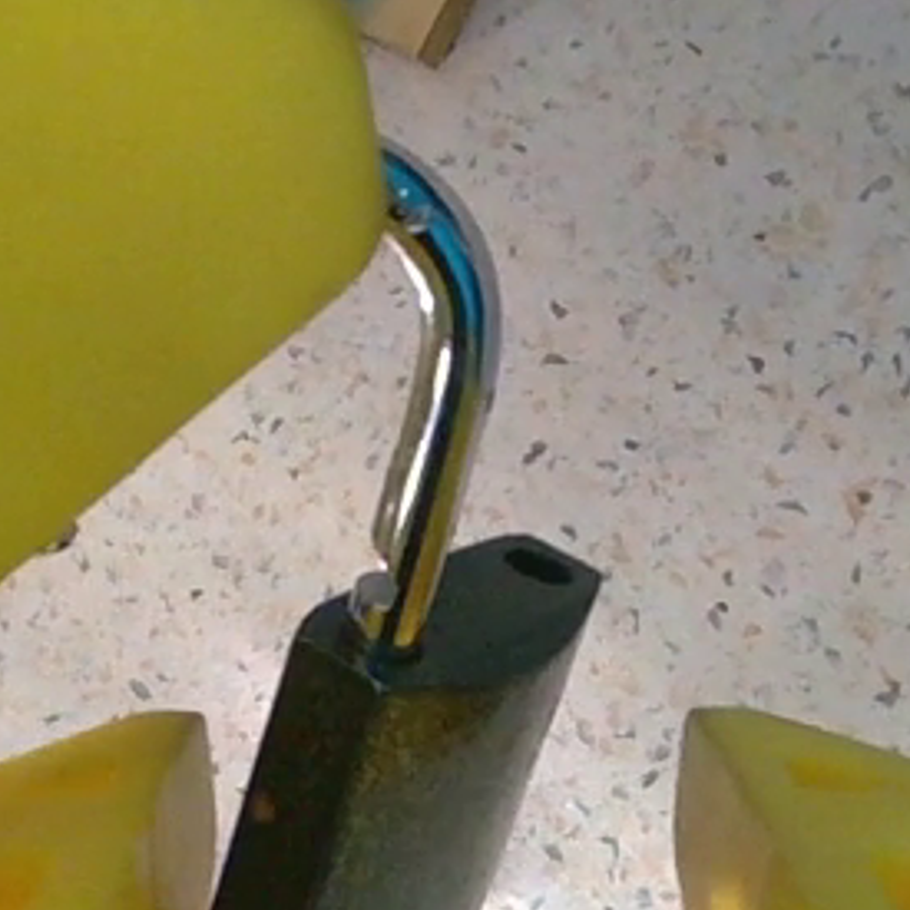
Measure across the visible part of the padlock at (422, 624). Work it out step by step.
True size ≈ 1.7 cm
Edge pixels: (329, 602), (570, 660)
Size in the image = sqrt((570 - 329)^2 + (660 - 602)^2) = 248 px
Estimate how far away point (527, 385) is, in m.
0.20
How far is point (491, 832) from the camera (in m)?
0.09
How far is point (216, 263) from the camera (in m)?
0.06
